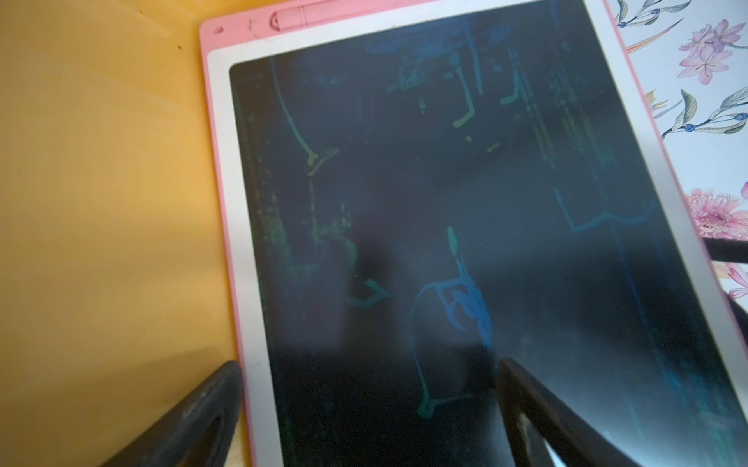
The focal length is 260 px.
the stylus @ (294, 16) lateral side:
Left
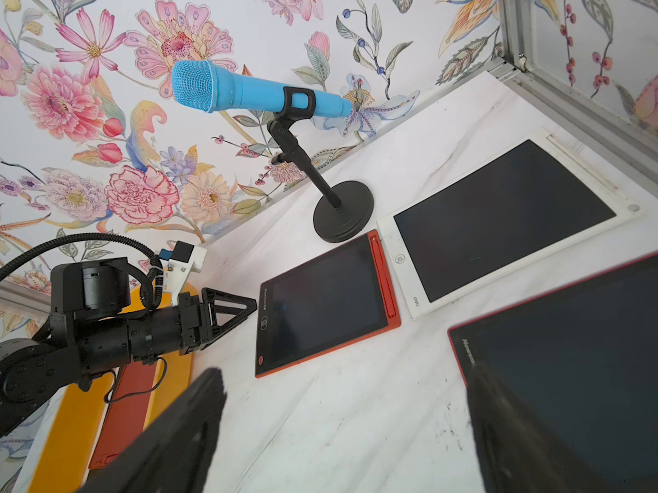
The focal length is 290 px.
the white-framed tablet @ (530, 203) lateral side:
Right
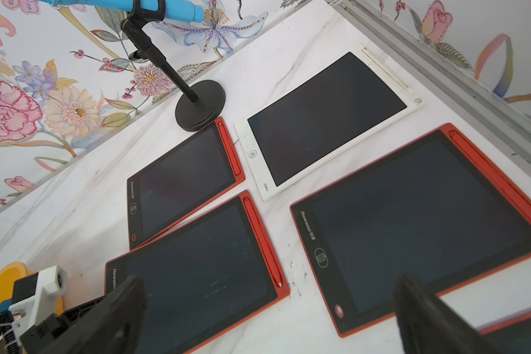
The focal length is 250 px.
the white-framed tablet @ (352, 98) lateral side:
Right
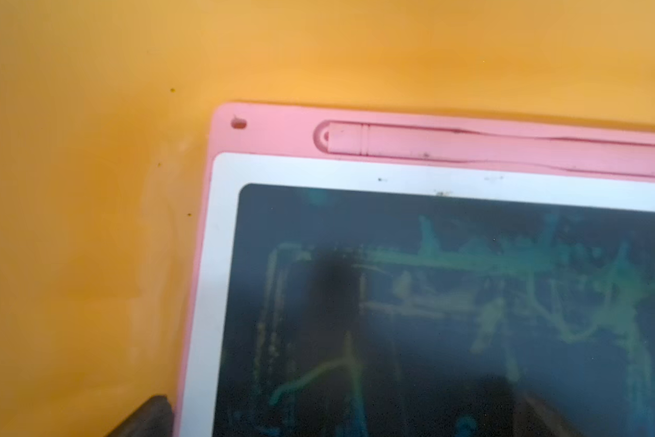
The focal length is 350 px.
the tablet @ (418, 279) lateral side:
Right
